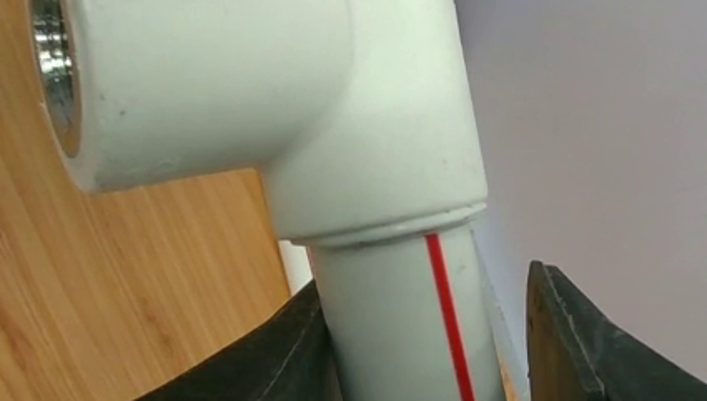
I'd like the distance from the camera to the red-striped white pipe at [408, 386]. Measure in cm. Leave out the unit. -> 10.2
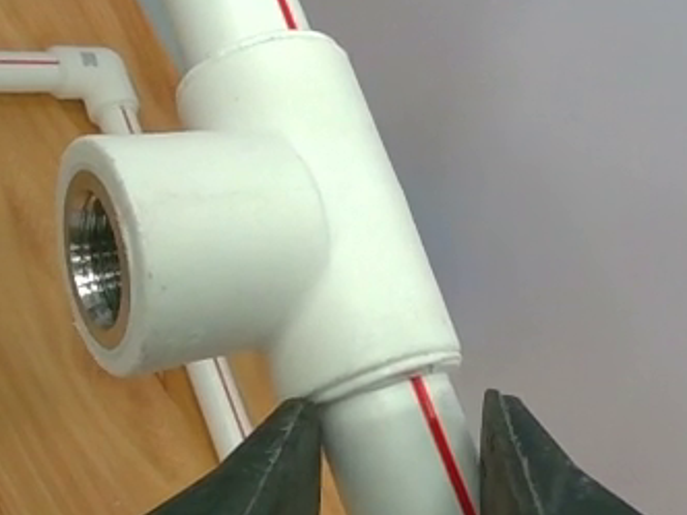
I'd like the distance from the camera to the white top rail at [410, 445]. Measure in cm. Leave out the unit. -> 13.3
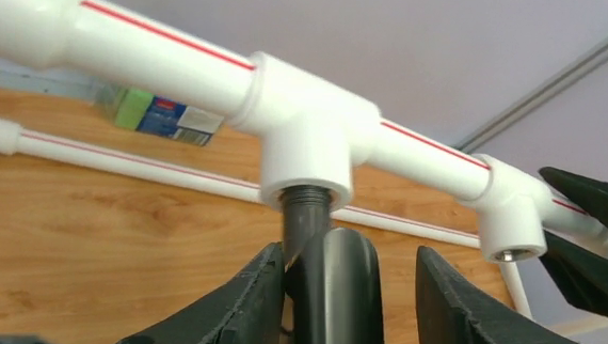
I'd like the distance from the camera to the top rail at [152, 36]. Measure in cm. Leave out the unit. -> 16.7
